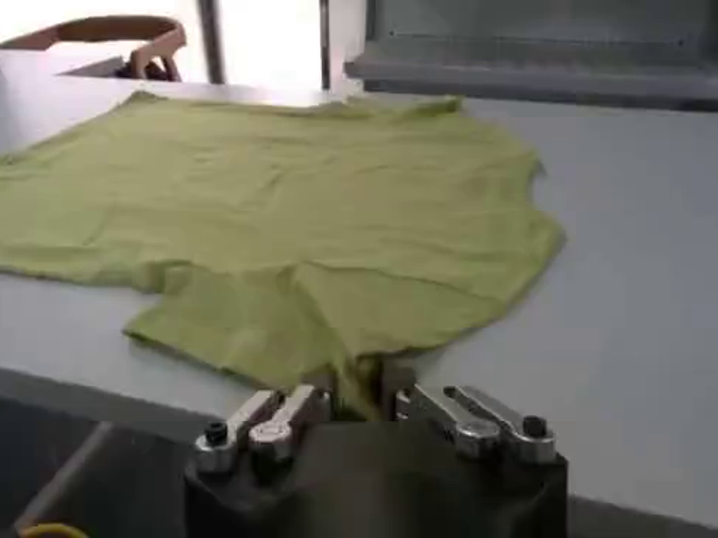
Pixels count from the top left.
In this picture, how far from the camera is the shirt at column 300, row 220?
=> 37 centimetres
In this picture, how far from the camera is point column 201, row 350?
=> 24 centimetres
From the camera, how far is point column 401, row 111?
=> 59 centimetres
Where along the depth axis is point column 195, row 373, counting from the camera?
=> 23 centimetres
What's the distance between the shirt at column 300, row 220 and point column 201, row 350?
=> 15 centimetres
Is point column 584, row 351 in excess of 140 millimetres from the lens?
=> yes
